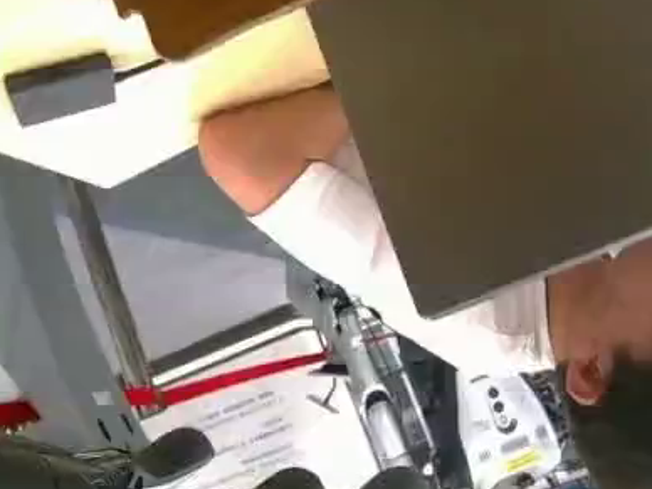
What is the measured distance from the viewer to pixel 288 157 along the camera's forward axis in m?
0.662

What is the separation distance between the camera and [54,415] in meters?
1.543

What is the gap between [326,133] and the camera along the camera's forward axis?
0.676 meters

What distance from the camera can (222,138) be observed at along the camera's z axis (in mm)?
674

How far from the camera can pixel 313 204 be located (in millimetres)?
647

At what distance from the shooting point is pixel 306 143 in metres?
0.668

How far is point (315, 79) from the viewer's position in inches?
27.13
